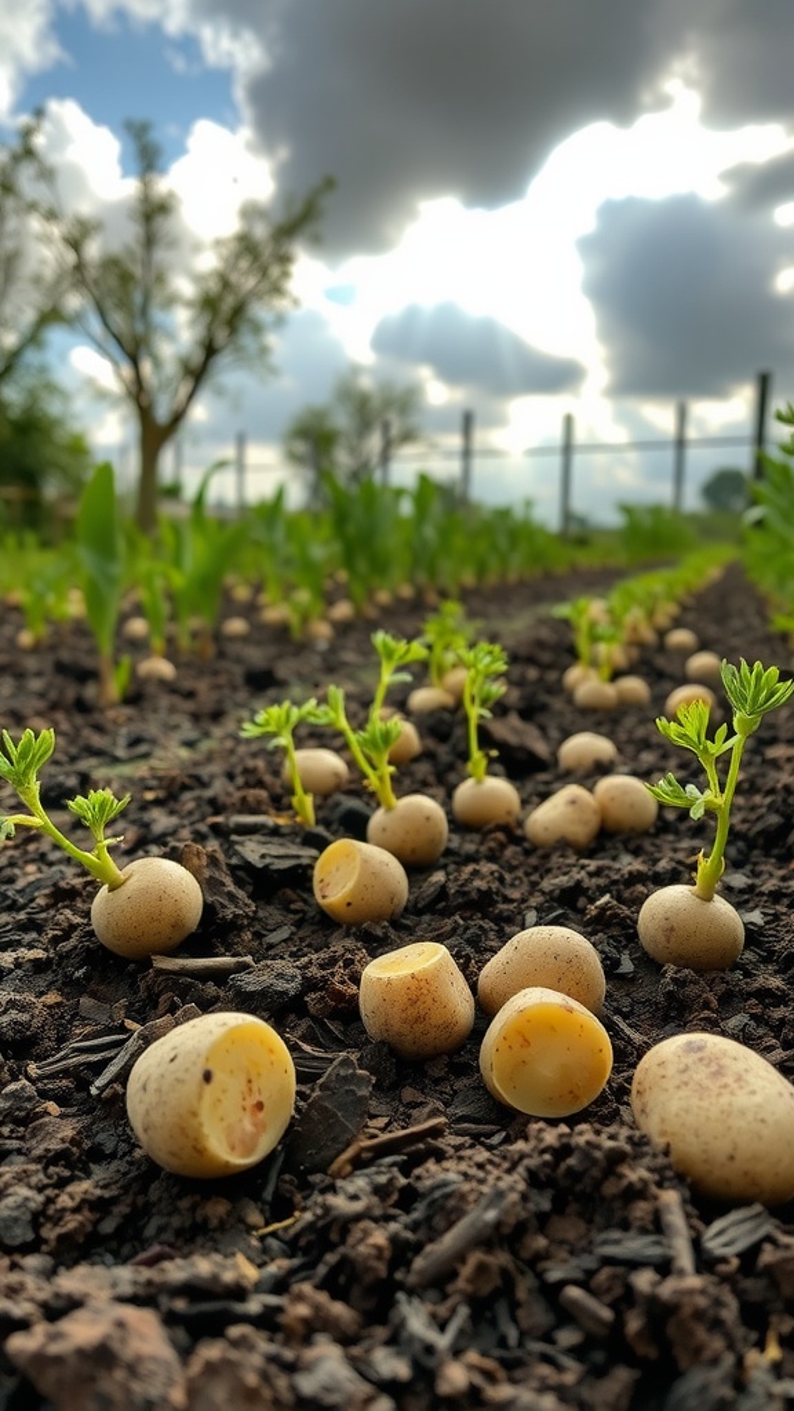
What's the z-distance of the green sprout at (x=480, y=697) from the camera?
roughly 71 cm

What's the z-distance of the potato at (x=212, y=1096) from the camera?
roughly 43 cm

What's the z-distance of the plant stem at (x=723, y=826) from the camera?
roughly 50 cm

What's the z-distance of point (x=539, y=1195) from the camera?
roughly 42 cm

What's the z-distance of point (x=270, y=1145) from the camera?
roughly 44 cm

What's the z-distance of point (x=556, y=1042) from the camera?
roughly 45 cm

